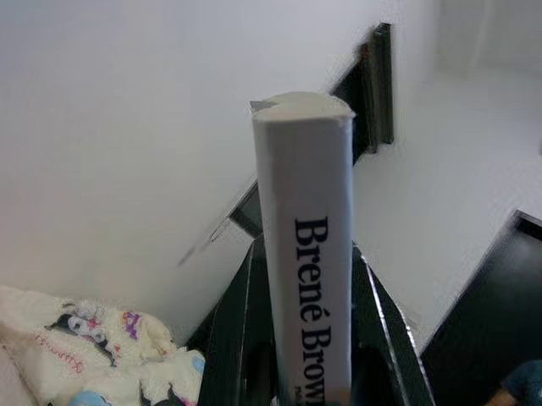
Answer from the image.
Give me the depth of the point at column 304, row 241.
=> 6.0 cm.
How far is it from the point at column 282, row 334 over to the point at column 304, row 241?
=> 1.9 cm.
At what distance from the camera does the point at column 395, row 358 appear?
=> 6.3 cm.
